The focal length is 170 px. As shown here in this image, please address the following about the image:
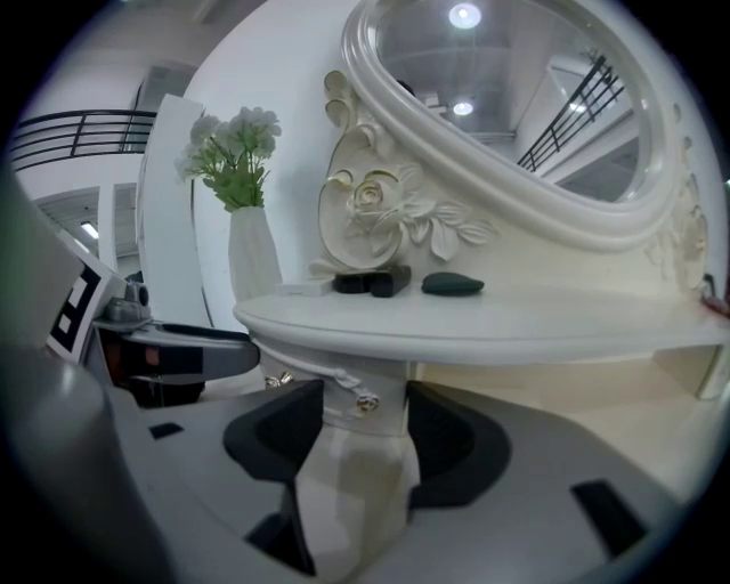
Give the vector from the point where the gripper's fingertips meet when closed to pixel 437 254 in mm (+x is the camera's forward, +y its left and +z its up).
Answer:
(65, -80, 94)

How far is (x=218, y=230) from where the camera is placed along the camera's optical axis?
46.0 centimetres

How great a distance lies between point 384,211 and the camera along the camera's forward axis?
0.17m

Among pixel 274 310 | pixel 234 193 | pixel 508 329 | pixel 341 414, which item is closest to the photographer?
pixel 508 329

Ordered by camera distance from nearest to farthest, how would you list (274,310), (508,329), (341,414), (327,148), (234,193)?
(508,329)
(341,414)
(274,310)
(234,193)
(327,148)

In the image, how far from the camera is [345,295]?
0.515 feet

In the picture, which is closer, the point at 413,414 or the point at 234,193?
the point at 413,414

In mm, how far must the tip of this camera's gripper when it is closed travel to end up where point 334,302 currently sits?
58

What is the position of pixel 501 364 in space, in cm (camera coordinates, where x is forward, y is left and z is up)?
(6.0, -5.8, -3.0)

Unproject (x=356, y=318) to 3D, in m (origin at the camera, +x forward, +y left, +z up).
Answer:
(0.102, 0.007, -0.015)

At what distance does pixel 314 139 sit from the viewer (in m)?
0.24

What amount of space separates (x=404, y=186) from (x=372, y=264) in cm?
9.4

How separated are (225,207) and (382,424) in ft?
1.01

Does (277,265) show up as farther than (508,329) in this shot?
Yes

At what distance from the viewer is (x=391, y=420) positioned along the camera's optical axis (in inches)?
3.66

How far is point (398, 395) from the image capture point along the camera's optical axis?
3.54 inches

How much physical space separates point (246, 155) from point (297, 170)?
12.1 cm

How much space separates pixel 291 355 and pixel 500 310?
0.455ft

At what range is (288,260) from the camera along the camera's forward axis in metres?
0.33

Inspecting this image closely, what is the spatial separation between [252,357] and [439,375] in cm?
16.3

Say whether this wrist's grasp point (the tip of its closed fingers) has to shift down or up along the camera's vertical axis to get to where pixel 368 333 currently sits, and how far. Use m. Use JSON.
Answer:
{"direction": "up", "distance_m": 0.034}

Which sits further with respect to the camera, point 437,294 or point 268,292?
point 268,292

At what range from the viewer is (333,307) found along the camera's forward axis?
0.13m

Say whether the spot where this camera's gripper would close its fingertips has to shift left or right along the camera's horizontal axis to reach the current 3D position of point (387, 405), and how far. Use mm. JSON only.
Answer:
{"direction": "right", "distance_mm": 18}

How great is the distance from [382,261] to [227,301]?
63.6 cm

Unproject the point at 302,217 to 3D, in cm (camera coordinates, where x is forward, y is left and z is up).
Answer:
(28.8, 11.9, 14.0)

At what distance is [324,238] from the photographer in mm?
219
